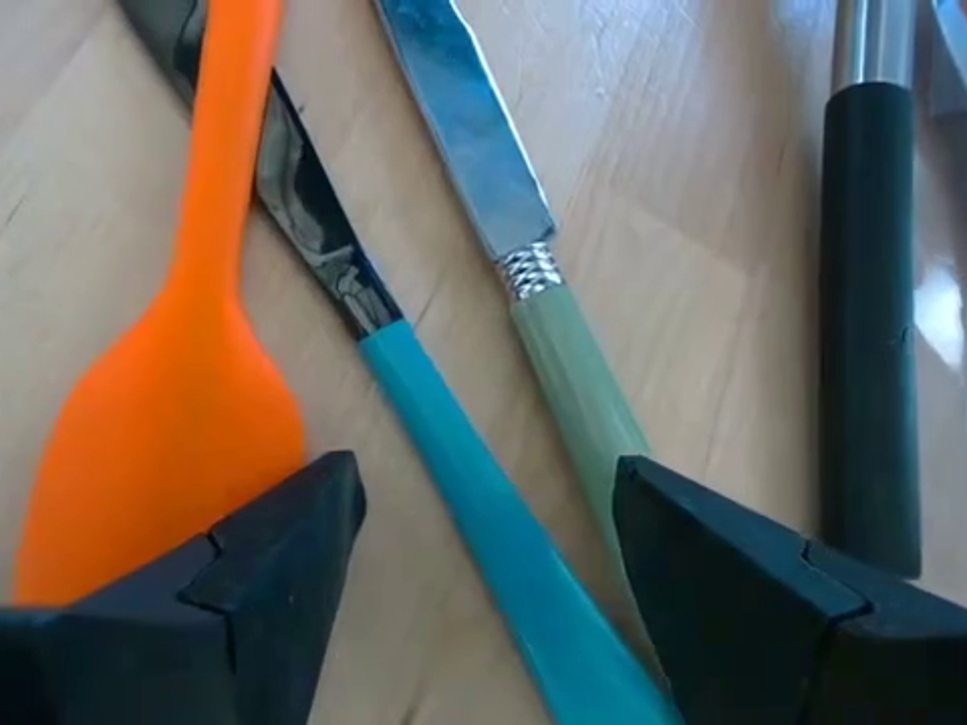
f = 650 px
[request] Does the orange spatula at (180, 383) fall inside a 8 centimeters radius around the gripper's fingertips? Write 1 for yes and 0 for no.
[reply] 1
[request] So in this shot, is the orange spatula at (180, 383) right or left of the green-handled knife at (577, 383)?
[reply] left
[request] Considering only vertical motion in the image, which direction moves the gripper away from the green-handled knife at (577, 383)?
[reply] down
